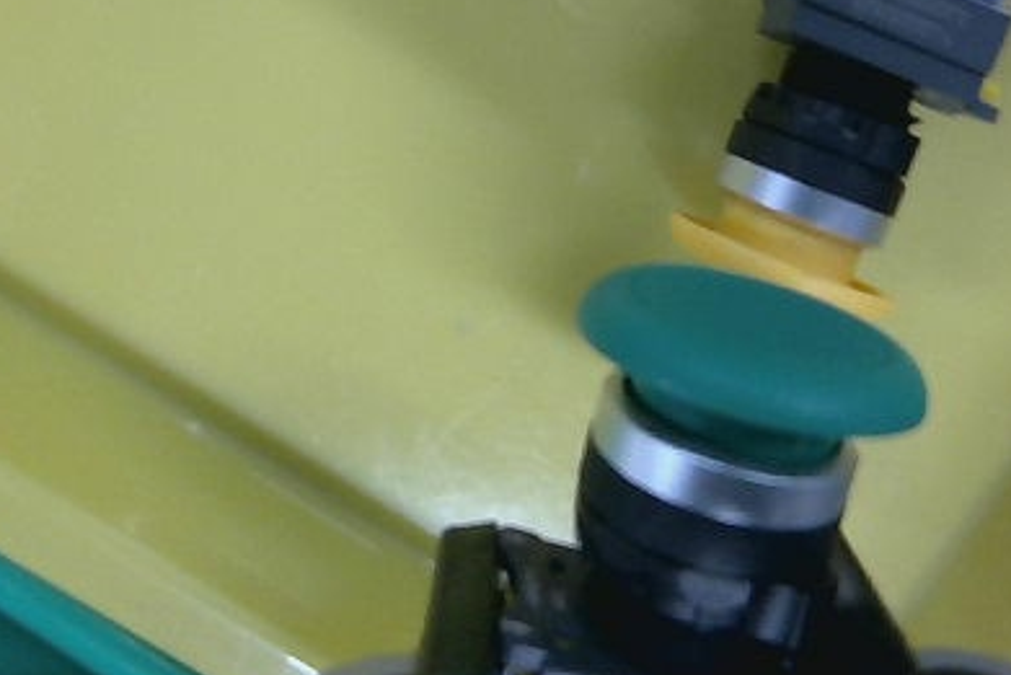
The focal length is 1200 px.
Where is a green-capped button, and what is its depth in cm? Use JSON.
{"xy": [751, 365], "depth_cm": 13.7}
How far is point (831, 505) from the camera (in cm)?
13.7
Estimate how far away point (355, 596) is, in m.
0.211
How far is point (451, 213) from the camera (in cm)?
21.7
